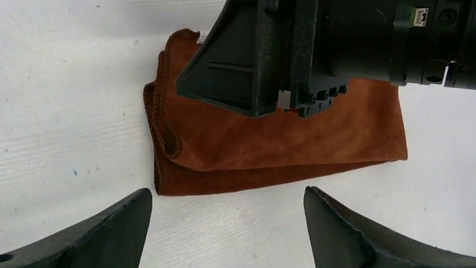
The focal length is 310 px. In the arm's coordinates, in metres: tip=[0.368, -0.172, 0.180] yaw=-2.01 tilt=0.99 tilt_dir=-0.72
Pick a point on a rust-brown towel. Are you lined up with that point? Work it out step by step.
Rust-brown towel: at (211, 149)
Going straight down, the gripper lands at: (169, 180)
Offset right in the image ≈ 0.041 m
Offset up in the image ≈ 0.030 m
Image right, in the arm's axes = (cos(yaw), sin(yaw)) = (cos(-2.01), sin(-2.01)) = (-0.425, -0.905)
Image up, in the arm's axes = (-sin(yaw), cos(yaw)) = (0.905, -0.425)
Move = offset right · image right + offset up · image up = 0.041 · (-0.425, -0.905) + 0.030 · (0.905, -0.425) = (0.010, -0.050) m
Target = tip + move = (0.368, -0.172) + (0.010, -0.050) = (0.378, -0.222) m
Length of the move = √(0.010² + (-0.050)²) = 0.051 m
Lined up (within 0.02 m)? 0.051 ≥ 0.02, so no
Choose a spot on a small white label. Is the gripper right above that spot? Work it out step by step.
Small white label: at (421, 14)
Going straight down, the gripper lands at: (169, 180)
Offset right in the image ≈ 0.056 m
Offset up in the image ≈ 0.072 m
Image right, in the arm's axes = (cos(yaw), sin(yaw)) = (cos(-2.01), sin(-2.01)) = (-0.425, -0.905)
Image up, in the arm's axes = (-sin(yaw), cos(yaw)) = (0.905, -0.425)
Move = offset right · image right + offset up · image up = 0.056 · (-0.425, -0.905) + 0.072 · (0.905, -0.425) = (0.041, -0.081) m
Target = tip + move = (0.368, -0.172) + (0.041, -0.081) = (0.409, -0.253) m
Length of the move = √(0.041² + (-0.081)²) = 0.091 m
Lined up (within 0.02 m)? 0.091 ≥ 0.02, so no
